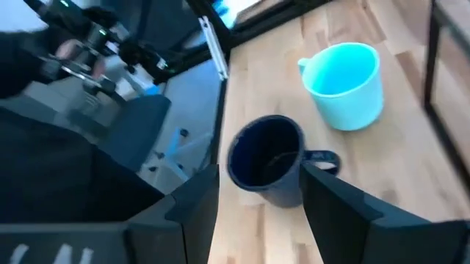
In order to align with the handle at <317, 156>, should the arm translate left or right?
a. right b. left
a. right
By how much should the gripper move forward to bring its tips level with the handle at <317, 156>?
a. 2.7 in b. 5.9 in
b. 5.9 in
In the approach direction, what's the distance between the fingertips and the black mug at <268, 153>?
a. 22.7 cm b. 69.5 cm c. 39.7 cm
a. 22.7 cm
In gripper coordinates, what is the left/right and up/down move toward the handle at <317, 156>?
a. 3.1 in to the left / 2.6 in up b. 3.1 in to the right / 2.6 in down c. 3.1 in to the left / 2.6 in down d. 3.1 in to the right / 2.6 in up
b. 3.1 in to the right / 2.6 in down
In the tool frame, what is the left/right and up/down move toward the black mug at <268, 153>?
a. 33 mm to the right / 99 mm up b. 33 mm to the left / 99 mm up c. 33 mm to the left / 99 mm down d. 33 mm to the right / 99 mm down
d. 33 mm to the right / 99 mm down
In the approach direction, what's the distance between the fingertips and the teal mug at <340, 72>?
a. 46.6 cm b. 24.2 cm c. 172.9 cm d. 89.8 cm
b. 24.2 cm
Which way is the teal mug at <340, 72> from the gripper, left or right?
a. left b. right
b. right
